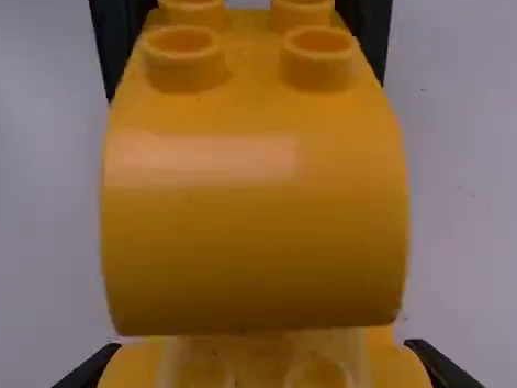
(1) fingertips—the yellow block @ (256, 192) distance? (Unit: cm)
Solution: 6.0
